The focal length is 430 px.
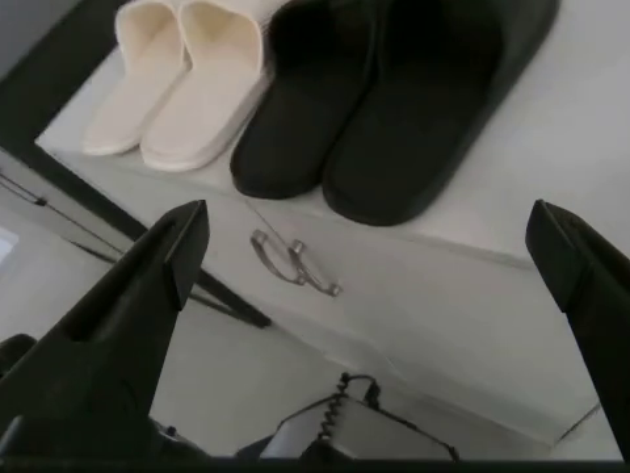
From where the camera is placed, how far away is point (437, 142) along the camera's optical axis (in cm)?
27.3

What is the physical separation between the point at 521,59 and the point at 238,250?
32.6 cm

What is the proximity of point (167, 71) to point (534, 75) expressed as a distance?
337 millimetres

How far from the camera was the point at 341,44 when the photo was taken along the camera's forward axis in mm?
358

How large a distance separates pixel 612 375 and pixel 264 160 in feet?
0.907

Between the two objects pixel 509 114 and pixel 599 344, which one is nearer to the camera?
pixel 599 344

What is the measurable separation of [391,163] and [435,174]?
30 millimetres

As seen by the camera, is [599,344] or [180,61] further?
[180,61]

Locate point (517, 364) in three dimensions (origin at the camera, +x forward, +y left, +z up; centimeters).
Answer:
(39.0, -19.1, -12.0)

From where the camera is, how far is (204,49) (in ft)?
1.404

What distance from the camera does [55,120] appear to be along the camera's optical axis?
486 millimetres

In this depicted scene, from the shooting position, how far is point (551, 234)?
104mm

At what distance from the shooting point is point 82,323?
3.04 inches

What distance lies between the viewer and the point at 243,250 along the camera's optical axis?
1.536 feet

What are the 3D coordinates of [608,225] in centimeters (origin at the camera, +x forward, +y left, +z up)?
(21.7, -15.6, 0.6)

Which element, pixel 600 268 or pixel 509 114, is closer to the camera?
pixel 600 268

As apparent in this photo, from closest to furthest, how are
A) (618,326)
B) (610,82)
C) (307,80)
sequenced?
1. (618,326)
2. (610,82)
3. (307,80)

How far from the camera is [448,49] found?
1.012 feet

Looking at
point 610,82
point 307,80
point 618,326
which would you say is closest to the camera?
point 618,326

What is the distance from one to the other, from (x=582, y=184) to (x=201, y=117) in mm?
300

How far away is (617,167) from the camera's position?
231 millimetres

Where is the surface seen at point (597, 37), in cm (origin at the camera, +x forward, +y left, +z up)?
(27.9, -19.4, 13.6)

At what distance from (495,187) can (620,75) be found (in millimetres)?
111
